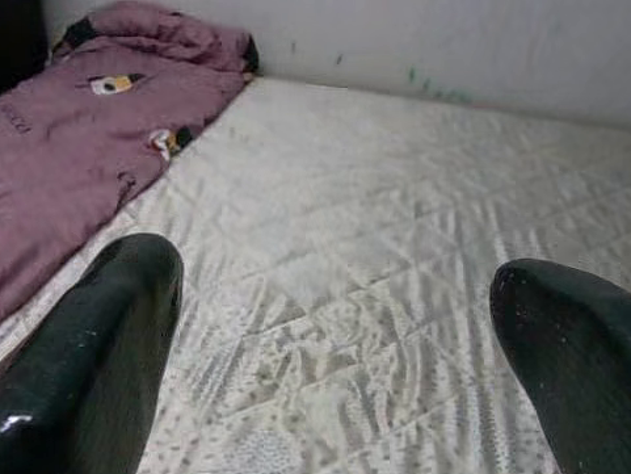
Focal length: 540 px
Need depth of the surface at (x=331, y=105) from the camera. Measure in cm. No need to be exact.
126cm
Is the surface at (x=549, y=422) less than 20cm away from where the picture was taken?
Yep
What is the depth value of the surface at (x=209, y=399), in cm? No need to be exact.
55cm
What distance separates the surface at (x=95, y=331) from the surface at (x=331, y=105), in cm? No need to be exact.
124cm
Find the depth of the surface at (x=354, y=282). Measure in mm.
724mm
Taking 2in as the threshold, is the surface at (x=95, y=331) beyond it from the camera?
Yep
